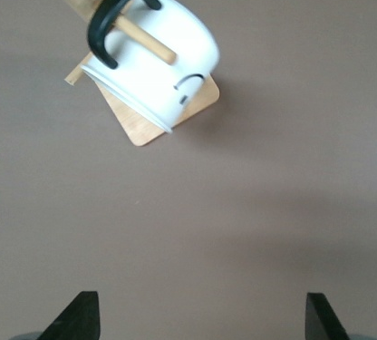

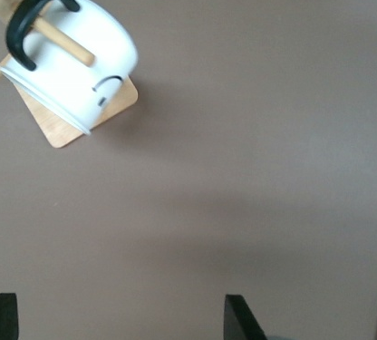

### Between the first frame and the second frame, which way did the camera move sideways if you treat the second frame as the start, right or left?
left

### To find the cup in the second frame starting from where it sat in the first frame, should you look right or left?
left

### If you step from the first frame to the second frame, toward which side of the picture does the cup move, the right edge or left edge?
left edge

